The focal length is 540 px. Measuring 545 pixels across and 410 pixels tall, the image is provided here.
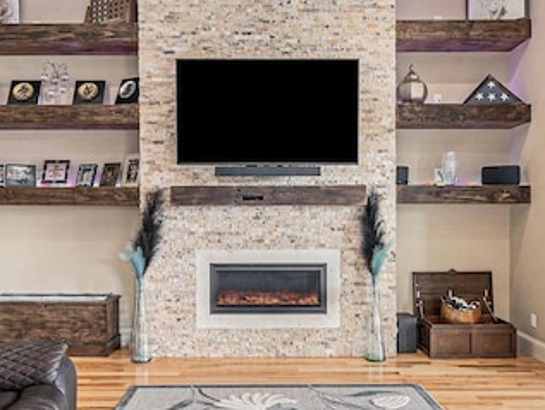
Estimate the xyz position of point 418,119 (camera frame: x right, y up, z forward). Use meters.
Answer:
(1.32, 0.76, 4.97)

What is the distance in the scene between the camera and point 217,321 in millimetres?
4821

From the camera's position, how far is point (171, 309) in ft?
15.8

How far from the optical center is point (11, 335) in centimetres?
472

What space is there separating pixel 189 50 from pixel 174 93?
399mm

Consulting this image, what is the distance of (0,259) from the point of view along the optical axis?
5207 mm

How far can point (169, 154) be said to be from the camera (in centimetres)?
485

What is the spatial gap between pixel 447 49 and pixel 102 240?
376 centimetres

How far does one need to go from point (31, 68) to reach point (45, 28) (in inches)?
22.0

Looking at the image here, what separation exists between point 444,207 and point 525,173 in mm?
774

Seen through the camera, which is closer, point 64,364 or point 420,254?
point 64,364

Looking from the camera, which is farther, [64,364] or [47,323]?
[47,323]

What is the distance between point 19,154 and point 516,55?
4828mm

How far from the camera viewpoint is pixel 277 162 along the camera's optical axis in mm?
4789

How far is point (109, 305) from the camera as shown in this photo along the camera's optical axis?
15.8 feet

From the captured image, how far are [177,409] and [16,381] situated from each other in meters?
1.16

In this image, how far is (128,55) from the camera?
5.28 meters

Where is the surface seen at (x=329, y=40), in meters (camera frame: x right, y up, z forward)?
(0.50, 1.43, 4.90)

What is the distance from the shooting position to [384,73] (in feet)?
16.1

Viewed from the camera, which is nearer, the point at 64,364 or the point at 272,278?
the point at 64,364

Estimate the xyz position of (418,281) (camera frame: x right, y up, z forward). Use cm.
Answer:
(142, -75, 522)
